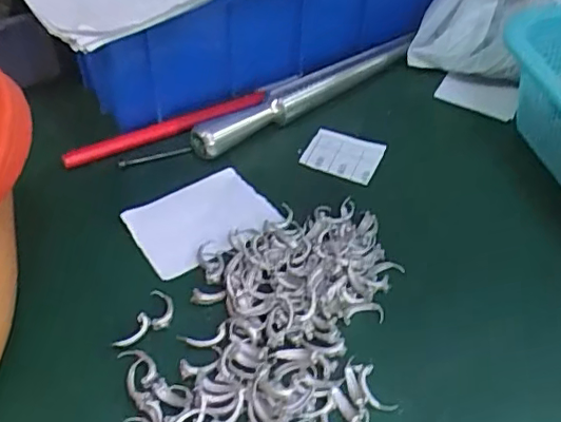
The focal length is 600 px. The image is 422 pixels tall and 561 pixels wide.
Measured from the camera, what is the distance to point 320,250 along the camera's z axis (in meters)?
0.317

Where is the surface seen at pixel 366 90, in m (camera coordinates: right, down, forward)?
(0.059, -0.084, 0.415)

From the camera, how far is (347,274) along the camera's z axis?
30.6 cm

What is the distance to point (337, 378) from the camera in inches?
10.80

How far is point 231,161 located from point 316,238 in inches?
3.10

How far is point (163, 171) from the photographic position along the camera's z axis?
37.1 centimetres

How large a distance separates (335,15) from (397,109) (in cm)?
7.8

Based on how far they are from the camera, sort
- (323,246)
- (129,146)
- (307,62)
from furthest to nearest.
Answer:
1. (307,62)
2. (129,146)
3. (323,246)

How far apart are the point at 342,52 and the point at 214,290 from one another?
7.59 inches

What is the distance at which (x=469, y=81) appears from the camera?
1.415 ft

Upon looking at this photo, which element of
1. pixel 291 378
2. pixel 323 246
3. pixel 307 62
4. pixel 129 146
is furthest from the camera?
pixel 307 62

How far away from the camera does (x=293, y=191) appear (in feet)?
1.211

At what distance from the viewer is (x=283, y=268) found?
31.0 cm

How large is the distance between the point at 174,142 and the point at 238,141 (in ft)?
0.129

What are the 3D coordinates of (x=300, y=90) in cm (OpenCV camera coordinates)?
(1.3, -7.9, 39.3)

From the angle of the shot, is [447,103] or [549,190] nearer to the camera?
[549,190]

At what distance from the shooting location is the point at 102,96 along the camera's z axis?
0.432 meters

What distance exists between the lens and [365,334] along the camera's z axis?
29.0 cm

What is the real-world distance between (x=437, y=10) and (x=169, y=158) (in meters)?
0.210

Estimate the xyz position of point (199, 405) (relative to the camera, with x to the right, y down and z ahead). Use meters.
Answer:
(-0.035, 0.084, 0.258)

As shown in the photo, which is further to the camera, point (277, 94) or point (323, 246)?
point (277, 94)

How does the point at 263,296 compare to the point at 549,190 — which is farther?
the point at 549,190

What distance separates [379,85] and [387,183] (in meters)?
0.086
